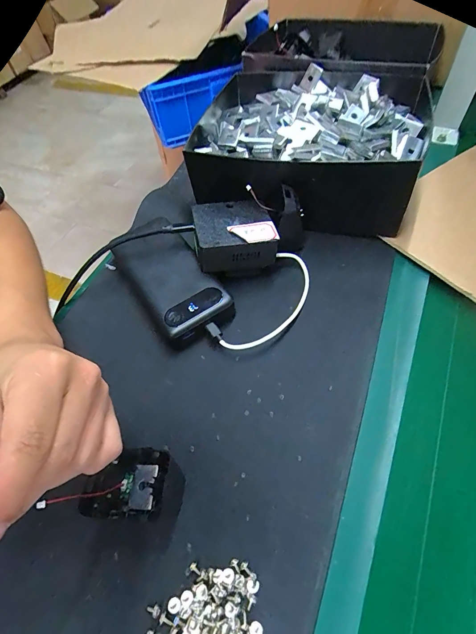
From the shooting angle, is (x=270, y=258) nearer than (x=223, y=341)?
No

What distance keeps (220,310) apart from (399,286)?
18.9 centimetres

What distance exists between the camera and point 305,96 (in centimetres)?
38.9

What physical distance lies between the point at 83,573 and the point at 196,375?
0.519 ft

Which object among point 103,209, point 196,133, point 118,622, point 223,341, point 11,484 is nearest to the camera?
point 11,484

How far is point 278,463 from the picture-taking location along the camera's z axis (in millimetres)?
250

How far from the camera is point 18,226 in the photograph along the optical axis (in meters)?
0.34

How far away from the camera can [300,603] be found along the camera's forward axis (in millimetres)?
206

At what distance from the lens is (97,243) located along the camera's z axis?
1.77 metres

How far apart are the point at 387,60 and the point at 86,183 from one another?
1.80 metres

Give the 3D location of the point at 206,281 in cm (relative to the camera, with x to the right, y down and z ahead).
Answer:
(-3.1, -3.5, 32.6)

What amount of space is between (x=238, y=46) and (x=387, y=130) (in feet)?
2.69

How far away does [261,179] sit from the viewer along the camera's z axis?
13.15 inches

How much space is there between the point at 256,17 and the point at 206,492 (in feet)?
3.94

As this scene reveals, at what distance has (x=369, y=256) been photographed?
1.168 feet

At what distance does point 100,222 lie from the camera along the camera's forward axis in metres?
1.76

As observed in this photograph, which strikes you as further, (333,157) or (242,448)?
(333,157)

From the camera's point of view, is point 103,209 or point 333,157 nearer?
point 333,157

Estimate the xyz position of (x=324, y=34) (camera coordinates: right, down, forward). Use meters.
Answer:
(0.138, -0.453, 0.530)

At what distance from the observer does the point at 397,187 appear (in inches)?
12.37

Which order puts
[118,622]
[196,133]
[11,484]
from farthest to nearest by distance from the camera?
[196,133], [118,622], [11,484]

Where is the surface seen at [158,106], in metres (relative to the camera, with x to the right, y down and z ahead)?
(-0.188, -0.498, 0.782)

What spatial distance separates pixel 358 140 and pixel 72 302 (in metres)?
0.35
